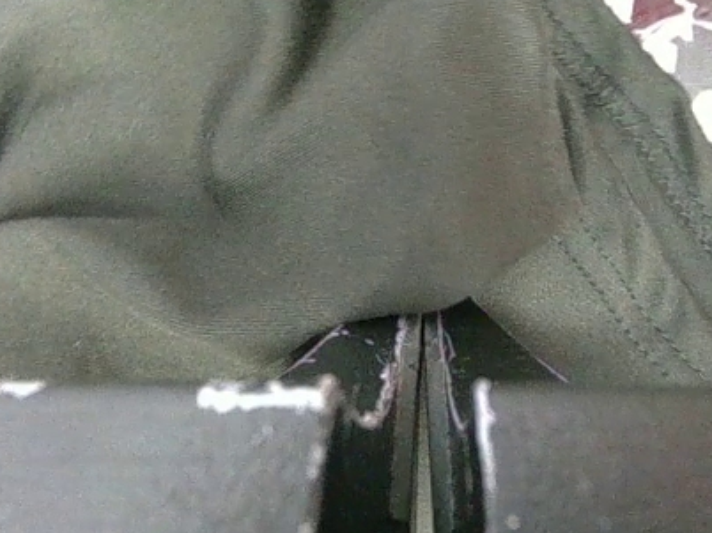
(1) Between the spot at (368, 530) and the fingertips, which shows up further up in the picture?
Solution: The fingertips.
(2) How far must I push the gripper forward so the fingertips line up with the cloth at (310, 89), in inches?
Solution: 0.7 in.
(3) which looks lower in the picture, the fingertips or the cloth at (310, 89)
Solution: The fingertips.
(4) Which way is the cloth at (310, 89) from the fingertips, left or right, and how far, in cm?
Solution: Left 2.1 cm.
